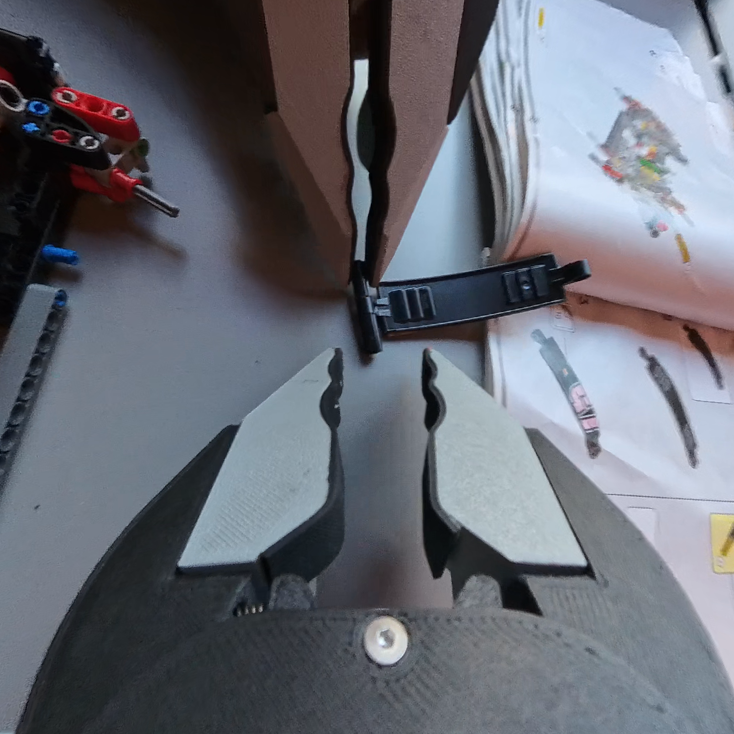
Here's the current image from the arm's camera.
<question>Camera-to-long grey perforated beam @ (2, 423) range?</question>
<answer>Approximately 11.4 centimeters.</answer>
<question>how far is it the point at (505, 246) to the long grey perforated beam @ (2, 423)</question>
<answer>The distance is about 19.5 centimeters.</answer>
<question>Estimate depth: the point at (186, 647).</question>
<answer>It's 4.8 centimeters away.</answer>
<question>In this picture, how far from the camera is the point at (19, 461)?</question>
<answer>Approximately 12.0 centimeters.</answer>
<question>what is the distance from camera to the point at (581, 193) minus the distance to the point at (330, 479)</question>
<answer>That's about 8.9 centimeters.</answer>
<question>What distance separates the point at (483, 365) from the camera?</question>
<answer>Maybe 17.3 centimeters.</answer>
